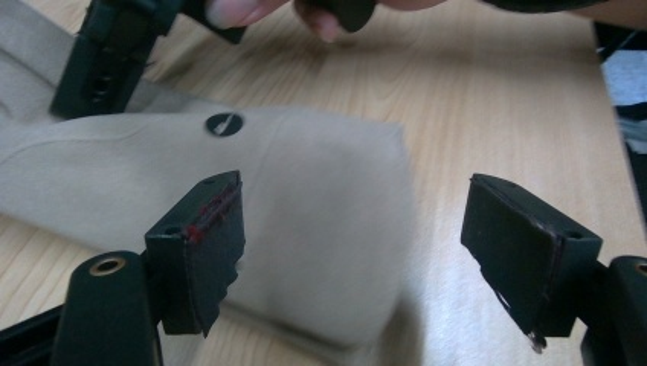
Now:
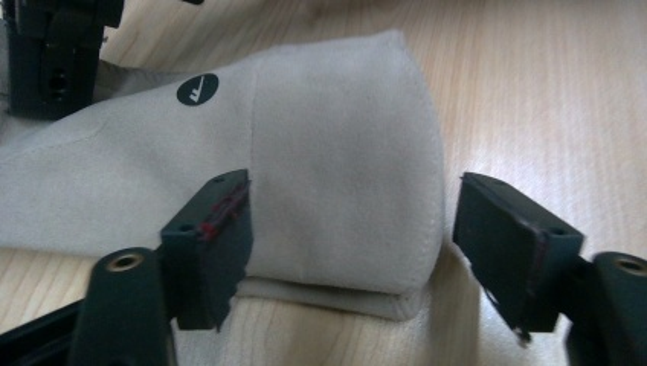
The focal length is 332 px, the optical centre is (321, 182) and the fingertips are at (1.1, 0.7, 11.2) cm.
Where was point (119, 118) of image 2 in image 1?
[146, 131]
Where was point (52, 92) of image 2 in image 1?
[93, 92]
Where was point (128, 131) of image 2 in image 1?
[152, 145]
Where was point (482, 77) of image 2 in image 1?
[464, 147]
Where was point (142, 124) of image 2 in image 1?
[166, 141]
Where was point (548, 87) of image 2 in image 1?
[515, 163]
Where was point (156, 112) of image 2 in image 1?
[181, 134]
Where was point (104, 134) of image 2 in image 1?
[129, 142]
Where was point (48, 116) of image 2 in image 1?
[80, 113]
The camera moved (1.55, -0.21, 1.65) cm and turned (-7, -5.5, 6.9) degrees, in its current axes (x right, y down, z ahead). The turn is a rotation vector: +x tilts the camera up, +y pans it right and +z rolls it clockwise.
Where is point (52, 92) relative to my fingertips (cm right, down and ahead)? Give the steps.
Same point in image 1: (93, 92)
Lens distortion: small
Without the rotation = (93, 92) rotated by (7, 5.5, -6.9) degrees = (119, 80)
Parallax in x = 119 − 52 = 67 px
Pixels from centre = 119 − 321 = -202 px
Depth = (focal length × move right − pixels from centre × move ahead) / parallax = (332 × 1.55 − (-202) × 1.65) / 67 = (514.6 − (-333.3)) / 67 = 847.9 / 67 = 12.7 cm
Right of the camera = (x − centre x) × depth / focal length = (52 − 321) × 12.7 / 332 = -10.3 cm
Down from the camera = (y − centre y) × depth / focal length = (92 − 182) × 12.7 / 332 = -3.4 cm
Offset = (right, down, depth) − fingertips = (-10.3, -3.4, 12.7) − (1.1, 0.7, 11.2) = (-11.4, -4.1, 1.5) cm
Is that point where the fingertips would close? no
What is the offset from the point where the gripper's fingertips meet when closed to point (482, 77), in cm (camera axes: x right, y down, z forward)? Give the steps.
Same point in image 1: (464, 147)
Lens distortion: small
Without the rotation = (464, 147) rotated by (7, 5.5, -6.9) degrees = (499, 82)
Parallax in x = 499 − 482 = 17 px
Pixels from centre = 499 − 321 = 178 px
Depth = (focal length × move right − pixels from centre × move ahead) / parallax = (332 × 1.55 − 178 × 1.65) / 17 = (514.6 − 293.7) / 17 = 220.9 / 17 = 13.0 cm
Right of the camera = (x − centre x) × depth / focal length = (482 − 321) × 13.0 / 332 = 6.3 cm
Down from the camera = (y − centre y) × depth / focal length = (77 − 182) × 13.0 / 332 = -4.1 cm
Offset = (right, down, depth) − fingertips = (6.3, -4.1, 13.0) − (1.1, 0.7, 11.2) = (5.2, -4.8, 1.8) cm
Is that point where the fingertips would close? no
